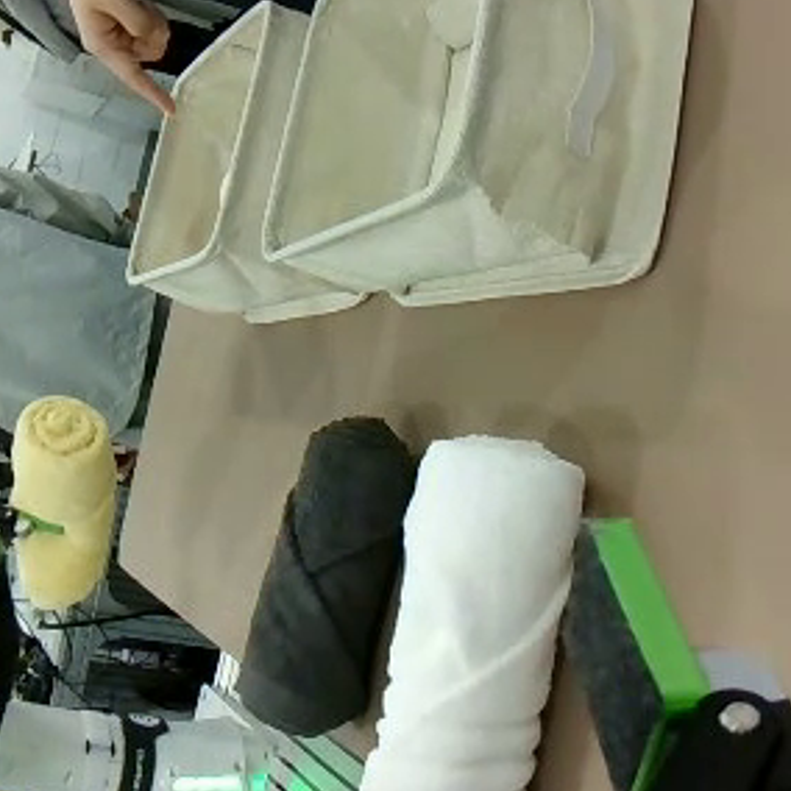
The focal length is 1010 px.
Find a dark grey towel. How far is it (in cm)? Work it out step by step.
Position in the image: (310, 572)
Edges: (292, 733), (374, 418)
Size in pixels = √((374 - 292)² + (733 - 418)²) = 325 px
True size ≈ 21.4 cm
Depth = focal length × true size / size in pixels = 1010 × 21.4 / 325 = 66.5 cm
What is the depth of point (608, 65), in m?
0.504
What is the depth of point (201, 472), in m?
1.046
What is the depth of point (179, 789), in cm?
102.1
